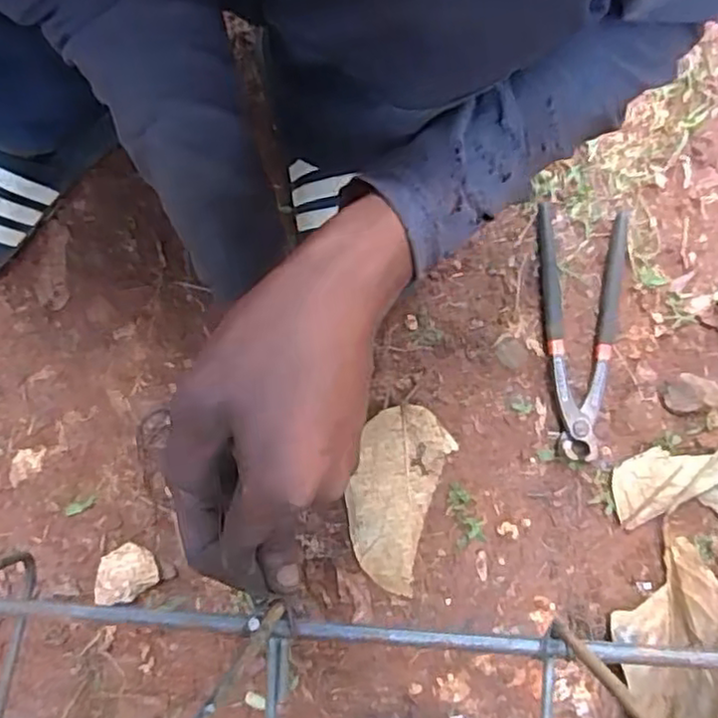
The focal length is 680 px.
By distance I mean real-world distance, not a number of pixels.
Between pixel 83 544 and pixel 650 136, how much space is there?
60.5cm

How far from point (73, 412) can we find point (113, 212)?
176 mm

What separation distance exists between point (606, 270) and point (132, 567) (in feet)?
1.515

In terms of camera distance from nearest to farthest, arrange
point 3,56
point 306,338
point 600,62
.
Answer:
point 306,338
point 600,62
point 3,56

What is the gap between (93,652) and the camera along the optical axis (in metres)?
0.534

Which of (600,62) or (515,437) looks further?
(515,437)

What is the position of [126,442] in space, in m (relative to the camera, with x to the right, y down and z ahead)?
(-0.192, 0.069, 0.562)

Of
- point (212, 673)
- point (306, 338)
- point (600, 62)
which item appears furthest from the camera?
point (212, 673)

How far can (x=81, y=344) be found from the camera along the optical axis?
22.51 inches

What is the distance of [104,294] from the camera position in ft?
1.906

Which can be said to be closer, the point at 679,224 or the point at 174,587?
the point at 174,587

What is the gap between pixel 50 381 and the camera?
0.566 meters

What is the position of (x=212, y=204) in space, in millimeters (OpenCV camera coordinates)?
(-78, -83, 364)

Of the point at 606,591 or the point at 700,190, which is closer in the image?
the point at 606,591

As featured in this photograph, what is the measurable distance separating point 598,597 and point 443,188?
0.399 metres

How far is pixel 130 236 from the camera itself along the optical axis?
0.590m

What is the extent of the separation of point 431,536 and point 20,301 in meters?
0.399

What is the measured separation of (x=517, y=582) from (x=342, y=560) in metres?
0.142

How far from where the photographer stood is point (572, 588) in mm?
544

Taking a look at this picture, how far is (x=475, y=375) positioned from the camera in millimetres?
582

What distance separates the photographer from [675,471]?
21.73 inches

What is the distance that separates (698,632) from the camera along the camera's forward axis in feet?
1.656

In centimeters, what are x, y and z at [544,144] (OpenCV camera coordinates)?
(8.6, -9.9, 31.6)
